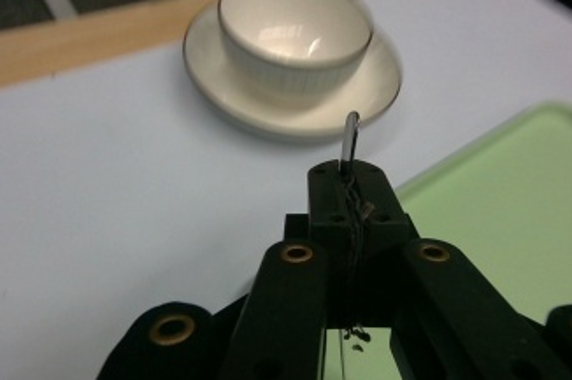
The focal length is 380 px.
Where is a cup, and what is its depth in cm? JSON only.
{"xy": [295, 21], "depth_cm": 32.0}
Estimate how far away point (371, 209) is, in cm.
8.8
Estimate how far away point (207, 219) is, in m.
0.251
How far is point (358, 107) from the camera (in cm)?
31.5
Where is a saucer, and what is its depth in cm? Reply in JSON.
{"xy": [367, 93], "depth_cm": 32.3}
